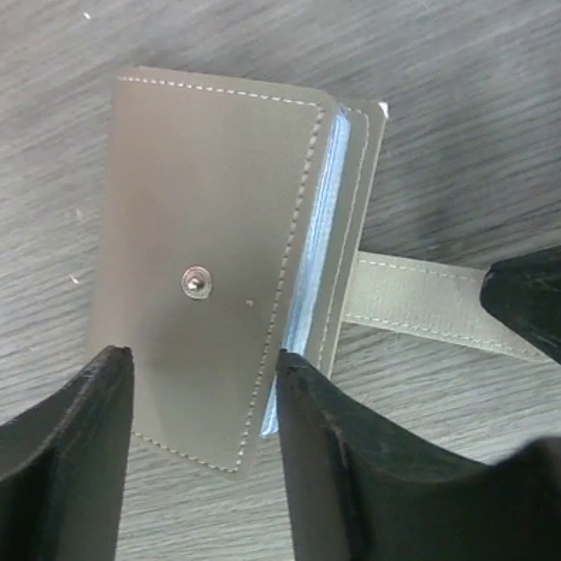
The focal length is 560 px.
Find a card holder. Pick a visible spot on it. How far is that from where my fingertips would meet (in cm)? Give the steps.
Where the fingertips would meet: at (202, 367), depth ≈ 14.9 cm
Card holder: at (237, 190), depth ≈ 14.1 cm
Ahead = object depth - fingertip depth = 14.1 - 14.9 = -0.8 cm
Right of the fingertips ≈ 0.9 cm
Down from the fingertips ≈ -4.6 cm
Distance = √(ahead² + right² + down²) = √((-0.8)² + 0.9² + (-4.6)²) = 4.8 cm
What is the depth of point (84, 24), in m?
0.174
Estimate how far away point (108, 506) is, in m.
0.117
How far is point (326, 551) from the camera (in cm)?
9.0
